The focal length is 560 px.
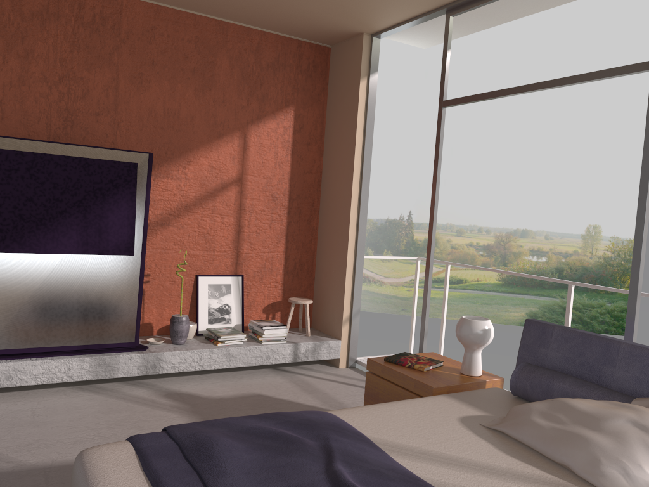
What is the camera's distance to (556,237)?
21154 mm

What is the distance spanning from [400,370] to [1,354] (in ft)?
9.35

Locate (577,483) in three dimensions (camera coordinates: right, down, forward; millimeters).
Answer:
(908, 861, 2016)

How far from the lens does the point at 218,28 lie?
509 centimetres

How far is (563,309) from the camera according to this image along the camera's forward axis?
2123 cm

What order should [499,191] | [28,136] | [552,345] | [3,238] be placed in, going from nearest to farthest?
[552,345], [3,238], [28,136], [499,191]

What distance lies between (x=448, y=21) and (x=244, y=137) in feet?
6.83

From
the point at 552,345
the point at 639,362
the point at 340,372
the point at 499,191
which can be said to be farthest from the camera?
the point at 499,191

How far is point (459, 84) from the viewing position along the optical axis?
21.4m

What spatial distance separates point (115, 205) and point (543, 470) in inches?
138

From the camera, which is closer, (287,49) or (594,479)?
(594,479)

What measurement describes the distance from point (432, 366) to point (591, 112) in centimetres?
2040

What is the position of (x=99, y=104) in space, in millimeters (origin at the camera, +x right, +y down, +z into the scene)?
(-1851, -1146, 4631)

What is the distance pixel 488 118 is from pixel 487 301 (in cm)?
699

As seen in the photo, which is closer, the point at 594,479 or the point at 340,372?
the point at 594,479

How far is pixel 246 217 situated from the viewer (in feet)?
17.7

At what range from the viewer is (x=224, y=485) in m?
1.76

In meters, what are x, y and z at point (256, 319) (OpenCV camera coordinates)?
(-0.67, 0.75, 5.52)

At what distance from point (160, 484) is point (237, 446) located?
1.10 ft

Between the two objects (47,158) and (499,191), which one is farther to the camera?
(499,191)

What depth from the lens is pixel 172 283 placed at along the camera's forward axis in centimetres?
506

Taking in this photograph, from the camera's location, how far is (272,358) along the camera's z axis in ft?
16.4

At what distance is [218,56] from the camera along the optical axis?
5.11 m
